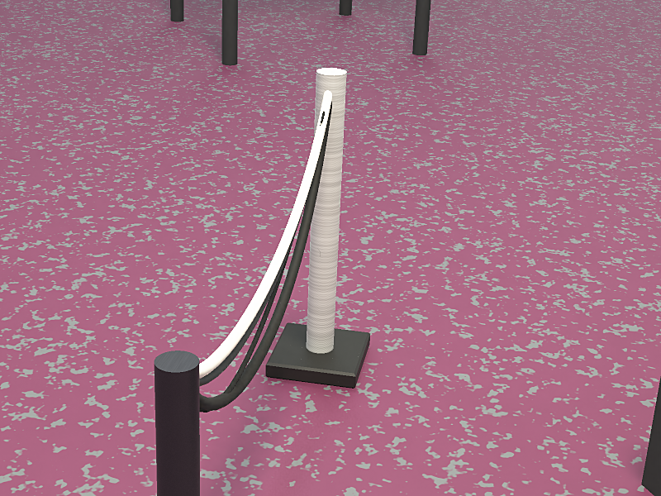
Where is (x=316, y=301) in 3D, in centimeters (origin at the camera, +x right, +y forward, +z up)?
(-1.2, 97.3, -4.6)

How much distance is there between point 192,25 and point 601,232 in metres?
1.23

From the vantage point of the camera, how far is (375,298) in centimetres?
113.5

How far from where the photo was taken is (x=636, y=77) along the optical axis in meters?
2.05

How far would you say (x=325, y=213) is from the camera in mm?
940

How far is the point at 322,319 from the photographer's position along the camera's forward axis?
3.212ft

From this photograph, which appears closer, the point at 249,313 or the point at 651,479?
the point at 249,313

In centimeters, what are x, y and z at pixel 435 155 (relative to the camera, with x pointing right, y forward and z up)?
(14.8, 157.6, 13.1)

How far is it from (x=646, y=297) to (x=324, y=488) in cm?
49.0

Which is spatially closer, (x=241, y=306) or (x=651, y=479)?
(x=651, y=479)

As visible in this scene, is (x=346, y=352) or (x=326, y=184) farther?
(x=346, y=352)

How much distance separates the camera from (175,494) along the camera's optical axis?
0.57 meters

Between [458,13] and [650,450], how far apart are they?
5.998 feet

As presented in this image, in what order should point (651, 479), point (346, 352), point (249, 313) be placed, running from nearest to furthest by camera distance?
point (249, 313), point (651, 479), point (346, 352)

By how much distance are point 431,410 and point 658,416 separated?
19.6 cm

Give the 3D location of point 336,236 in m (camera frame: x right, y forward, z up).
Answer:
(0.005, 0.954, 0.010)

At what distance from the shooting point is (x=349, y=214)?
1.35m

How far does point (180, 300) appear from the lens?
43.82 inches

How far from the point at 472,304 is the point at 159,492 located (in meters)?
0.61

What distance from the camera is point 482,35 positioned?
233.0 centimetres

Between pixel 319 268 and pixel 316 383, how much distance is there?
101mm

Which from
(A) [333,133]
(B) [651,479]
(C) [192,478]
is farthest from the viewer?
(A) [333,133]

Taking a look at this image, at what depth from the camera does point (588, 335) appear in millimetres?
1080
